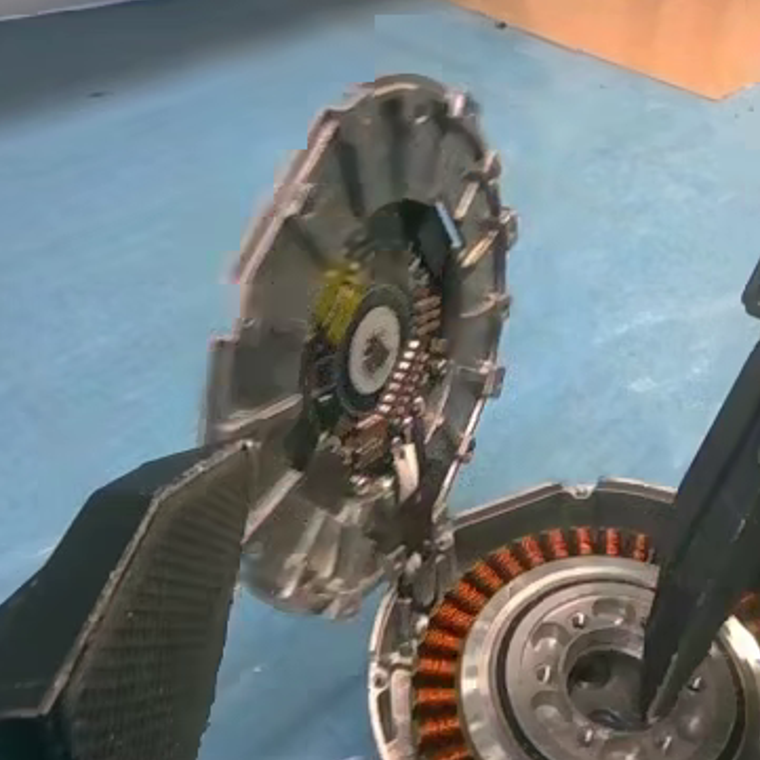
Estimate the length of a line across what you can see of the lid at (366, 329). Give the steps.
Physical size ≈ 8.6 cm
Edge pixels: (284, 606), (439, 85)
Apparent size = sqrt((439 - 284)^2 + (606 - 85)^2) = 544 px
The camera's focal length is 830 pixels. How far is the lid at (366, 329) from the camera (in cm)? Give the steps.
Distance = focal length * physical size / apparent size = 830 * 8.6 / 544 = 13.1 cm
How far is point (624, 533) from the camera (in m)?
0.181
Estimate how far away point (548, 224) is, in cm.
32.8
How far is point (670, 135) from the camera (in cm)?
38.5
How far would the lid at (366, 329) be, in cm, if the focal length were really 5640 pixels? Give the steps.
Distance = focal length * physical size / apparent size = 5640 * 8.6 / 544 = 89.2 cm
